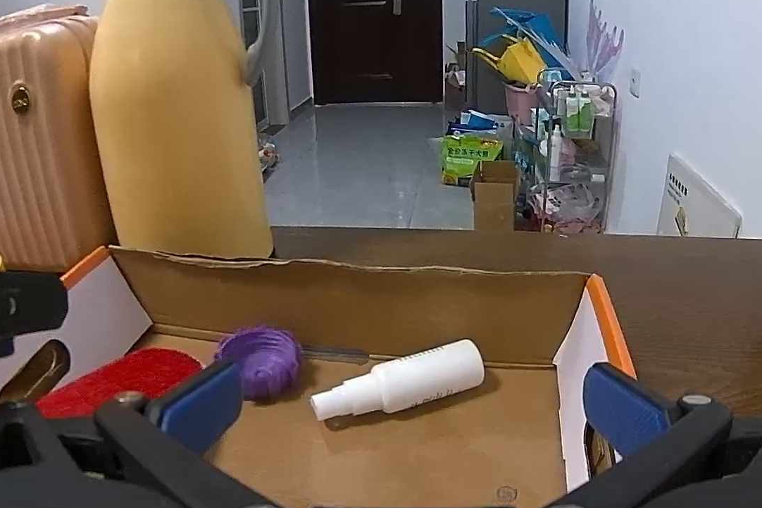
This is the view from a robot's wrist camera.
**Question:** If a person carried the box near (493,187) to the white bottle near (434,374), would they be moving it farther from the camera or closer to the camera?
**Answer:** closer

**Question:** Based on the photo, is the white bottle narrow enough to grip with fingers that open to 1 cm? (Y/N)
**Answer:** N

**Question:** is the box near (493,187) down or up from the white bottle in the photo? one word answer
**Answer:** up

